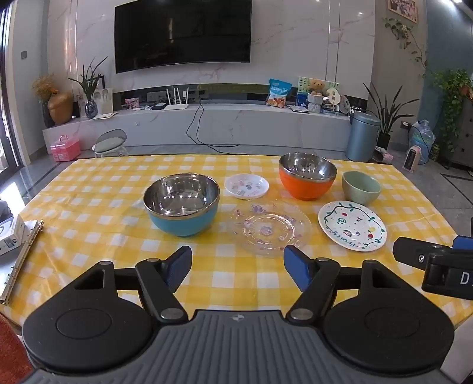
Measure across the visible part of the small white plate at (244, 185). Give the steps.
Real size ≈ 9.6 cm
Edges: (225, 186), (268, 186)
Size in the image = 268 - 225 = 43 px
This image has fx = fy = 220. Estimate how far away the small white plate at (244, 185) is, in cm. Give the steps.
Depth = focal length · real size / size in the image = 220 · 9.6 / 43 = 49.1 cm
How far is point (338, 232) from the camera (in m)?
0.366
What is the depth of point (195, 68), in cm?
163.7
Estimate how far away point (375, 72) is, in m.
1.560
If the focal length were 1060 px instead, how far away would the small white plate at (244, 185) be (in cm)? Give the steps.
Depth = focal length · real size / size in the image = 1060 · 9.6 / 43 = 236.7 cm
